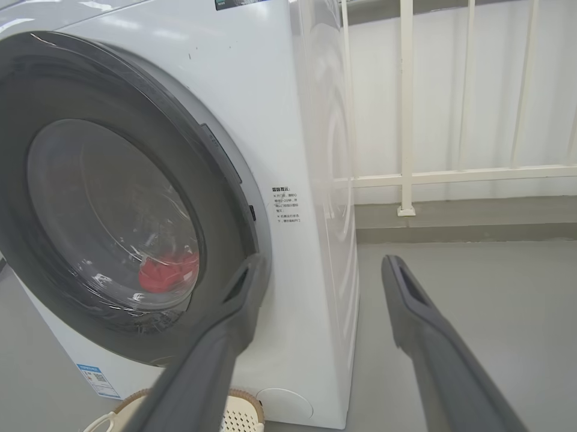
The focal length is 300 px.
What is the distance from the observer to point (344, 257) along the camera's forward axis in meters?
0.53

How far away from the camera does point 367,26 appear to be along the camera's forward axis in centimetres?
92.0

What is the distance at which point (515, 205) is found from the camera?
1.01 meters

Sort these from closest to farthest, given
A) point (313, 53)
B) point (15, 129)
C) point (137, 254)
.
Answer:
point (313, 53) < point (15, 129) < point (137, 254)

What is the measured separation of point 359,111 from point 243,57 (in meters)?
0.82

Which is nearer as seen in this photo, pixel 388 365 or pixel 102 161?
pixel 102 161

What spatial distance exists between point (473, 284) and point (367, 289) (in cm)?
30.2

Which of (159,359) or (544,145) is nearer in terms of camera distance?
(159,359)

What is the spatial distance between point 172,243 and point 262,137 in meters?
0.30

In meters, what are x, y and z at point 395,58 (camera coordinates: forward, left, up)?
(0.934, -0.351, 0.524)

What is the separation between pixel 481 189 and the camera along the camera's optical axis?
3.520 feet

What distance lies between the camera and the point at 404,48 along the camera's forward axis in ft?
2.88

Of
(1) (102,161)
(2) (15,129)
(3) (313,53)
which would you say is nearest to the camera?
(3) (313,53)

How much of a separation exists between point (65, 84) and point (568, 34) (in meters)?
1.28

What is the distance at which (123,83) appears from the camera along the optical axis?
0.969 feet

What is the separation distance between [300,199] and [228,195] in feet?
0.27

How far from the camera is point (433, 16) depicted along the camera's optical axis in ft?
2.88

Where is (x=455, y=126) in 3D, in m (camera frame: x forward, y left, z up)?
(0.984, -0.589, 0.319)

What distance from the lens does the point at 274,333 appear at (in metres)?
0.45

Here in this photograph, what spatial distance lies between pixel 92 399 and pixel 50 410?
102 mm

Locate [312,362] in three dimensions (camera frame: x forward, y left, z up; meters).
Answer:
(0.451, -0.036, -0.225)

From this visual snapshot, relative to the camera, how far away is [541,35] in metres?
0.82

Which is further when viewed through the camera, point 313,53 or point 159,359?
point 159,359
